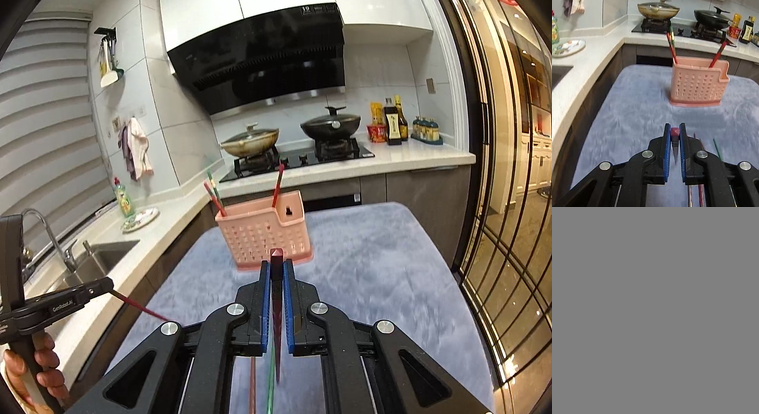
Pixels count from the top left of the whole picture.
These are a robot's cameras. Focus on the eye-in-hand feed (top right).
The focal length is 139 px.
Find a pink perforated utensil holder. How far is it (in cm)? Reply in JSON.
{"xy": [697, 85], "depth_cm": 41.5}
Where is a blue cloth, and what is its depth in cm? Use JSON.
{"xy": [634, 116], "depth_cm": 39.9}
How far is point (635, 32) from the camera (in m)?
0.832
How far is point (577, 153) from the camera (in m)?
0.335
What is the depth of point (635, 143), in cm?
32.8
